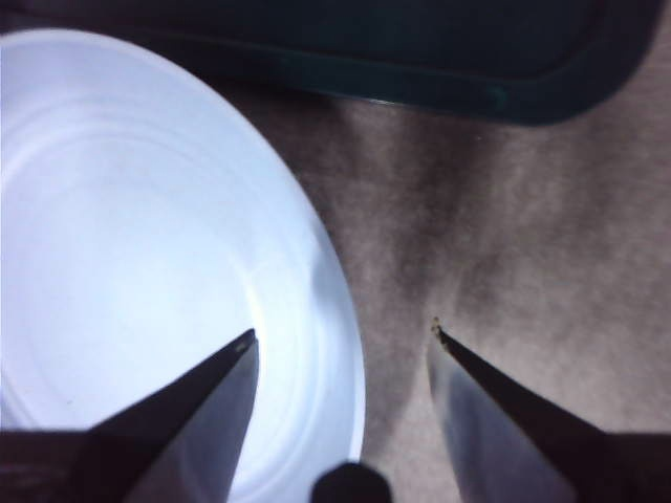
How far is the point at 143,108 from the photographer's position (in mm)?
155

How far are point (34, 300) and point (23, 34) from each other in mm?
104

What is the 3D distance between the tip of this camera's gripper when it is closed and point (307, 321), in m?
0.025

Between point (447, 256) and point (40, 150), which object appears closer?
point (447, 256)

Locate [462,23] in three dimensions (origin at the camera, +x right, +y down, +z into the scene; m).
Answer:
(0.031, -0.059, 0.123)

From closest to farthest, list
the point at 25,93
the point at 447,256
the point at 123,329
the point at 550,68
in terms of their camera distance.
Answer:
the point at 550,68 < the point at 447,256 < the point at 25,93 < the point at 123,329

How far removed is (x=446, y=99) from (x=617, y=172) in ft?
0.155

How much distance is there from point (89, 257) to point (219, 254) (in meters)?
0.056

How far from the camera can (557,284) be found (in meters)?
0.131

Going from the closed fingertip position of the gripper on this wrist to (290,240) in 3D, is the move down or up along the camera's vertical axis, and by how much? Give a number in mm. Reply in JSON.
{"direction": "up", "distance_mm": 29}

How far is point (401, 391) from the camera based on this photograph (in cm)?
15.1

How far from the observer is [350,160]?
14.1 centimetres

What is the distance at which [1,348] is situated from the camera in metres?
0.206

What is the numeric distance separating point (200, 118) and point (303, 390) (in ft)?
0.313

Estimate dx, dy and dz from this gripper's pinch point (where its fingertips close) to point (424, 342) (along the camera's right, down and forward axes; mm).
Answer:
(25, 3, 12)

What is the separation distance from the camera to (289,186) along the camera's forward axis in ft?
0.468

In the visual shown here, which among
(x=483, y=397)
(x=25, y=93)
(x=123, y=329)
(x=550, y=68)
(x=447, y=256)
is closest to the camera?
(x=483, y=397)

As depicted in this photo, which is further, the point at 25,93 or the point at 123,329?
the point at 123,329

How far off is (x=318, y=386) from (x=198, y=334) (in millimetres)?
48

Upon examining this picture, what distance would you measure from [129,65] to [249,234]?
0.061 meters

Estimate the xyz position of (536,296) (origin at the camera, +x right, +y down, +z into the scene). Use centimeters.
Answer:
(5.4, 1.3, 13.3)

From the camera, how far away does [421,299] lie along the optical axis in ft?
0.470

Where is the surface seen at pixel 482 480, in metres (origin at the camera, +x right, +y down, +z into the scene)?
(0.028, 0.047, 0.097)

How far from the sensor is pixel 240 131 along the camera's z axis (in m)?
0.144

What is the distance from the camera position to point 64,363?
0.195 metres

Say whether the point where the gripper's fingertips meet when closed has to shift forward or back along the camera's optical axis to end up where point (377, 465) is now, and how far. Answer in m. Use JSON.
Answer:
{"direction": "forward", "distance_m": 0.026}

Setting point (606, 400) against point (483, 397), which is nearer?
point (483, 397)
